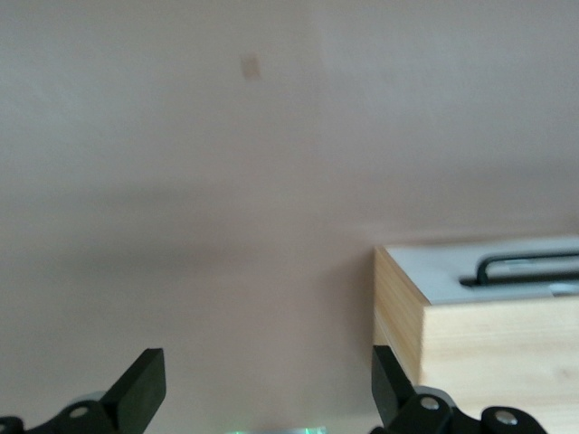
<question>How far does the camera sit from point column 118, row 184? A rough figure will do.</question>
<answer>53 centimeters</answer>
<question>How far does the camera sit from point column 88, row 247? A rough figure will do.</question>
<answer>56 centimeters</answer>
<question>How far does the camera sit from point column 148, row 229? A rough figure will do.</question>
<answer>55 centimeters</answer>
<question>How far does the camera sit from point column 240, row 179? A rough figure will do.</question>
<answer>54 centimeters</answer>
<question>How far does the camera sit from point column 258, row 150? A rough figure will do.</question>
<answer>53 centimeters</answer>
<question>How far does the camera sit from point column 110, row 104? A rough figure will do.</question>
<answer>50 centimeters</answer>
